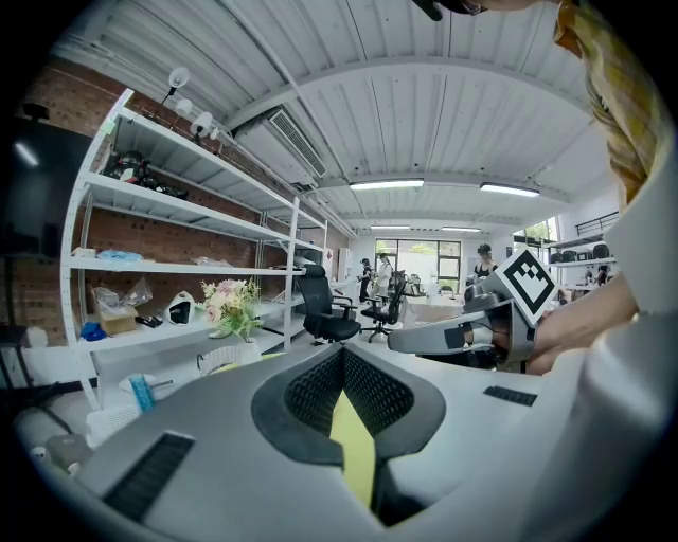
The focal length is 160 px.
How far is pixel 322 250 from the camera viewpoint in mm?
3034

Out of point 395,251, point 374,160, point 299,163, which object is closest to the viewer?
point 299,163

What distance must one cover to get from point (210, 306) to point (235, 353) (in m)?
1.21

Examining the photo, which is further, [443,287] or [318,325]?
[443,287]

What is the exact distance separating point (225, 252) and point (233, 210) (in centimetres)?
58.0

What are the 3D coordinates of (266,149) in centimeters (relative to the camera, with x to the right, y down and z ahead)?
(-104.6, -164.4, 179.4)

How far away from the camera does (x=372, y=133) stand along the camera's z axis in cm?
188.7

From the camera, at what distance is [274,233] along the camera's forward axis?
1.76 m

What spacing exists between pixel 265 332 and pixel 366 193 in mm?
3775

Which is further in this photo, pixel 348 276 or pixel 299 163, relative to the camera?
pixel 348 276

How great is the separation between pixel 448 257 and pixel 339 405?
23.184ft

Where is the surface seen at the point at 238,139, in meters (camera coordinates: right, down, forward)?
(-1.327, -1.666, 1.511)

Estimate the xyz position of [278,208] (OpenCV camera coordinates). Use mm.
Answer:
(-920, -872, 2129)

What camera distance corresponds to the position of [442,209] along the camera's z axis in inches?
164.39

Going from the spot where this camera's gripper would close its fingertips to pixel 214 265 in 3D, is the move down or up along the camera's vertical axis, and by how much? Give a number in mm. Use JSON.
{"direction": "up", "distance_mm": 85}

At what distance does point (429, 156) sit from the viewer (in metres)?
2.13

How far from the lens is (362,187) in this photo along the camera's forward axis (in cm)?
275.4

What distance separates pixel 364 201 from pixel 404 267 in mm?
3290

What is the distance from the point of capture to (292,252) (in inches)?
83.67

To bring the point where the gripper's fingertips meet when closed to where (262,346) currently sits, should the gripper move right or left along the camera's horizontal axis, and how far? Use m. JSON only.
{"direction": "left", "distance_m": 0.980}

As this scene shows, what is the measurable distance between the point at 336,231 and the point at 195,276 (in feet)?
15.71

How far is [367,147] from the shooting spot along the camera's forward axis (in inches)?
86.26

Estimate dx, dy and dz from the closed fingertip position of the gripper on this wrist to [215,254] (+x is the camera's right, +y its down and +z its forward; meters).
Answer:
(-1.578, -0.229, 1.576)

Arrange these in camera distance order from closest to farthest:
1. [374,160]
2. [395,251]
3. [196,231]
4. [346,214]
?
[196,231], [374,160], [346,214], [395,251]

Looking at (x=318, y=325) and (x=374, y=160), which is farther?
(x=374, y=160)

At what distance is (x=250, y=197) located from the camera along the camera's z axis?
5.801 ft

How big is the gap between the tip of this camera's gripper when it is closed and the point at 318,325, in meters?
1.66
